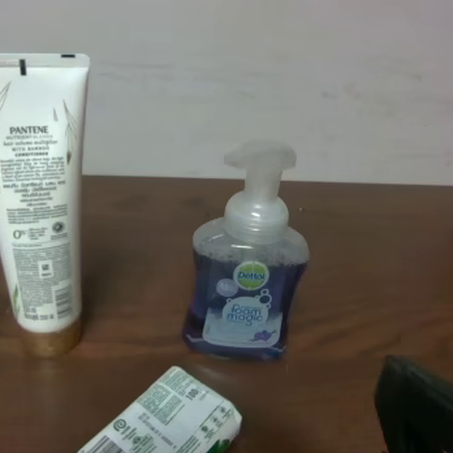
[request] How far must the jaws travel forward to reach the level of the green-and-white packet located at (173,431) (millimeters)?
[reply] Around 99 mm.
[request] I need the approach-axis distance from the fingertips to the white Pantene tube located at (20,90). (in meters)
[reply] Around 0.172 m.
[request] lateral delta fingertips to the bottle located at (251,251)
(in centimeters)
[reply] 5.3 cm to the right.
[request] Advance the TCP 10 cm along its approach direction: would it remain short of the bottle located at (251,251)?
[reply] Yes.
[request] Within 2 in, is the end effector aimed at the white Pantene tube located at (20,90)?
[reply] No.
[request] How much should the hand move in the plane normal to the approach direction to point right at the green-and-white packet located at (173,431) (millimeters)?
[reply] 3 mm to the right, then 131 mm down.
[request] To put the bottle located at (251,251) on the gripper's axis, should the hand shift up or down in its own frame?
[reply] Down.
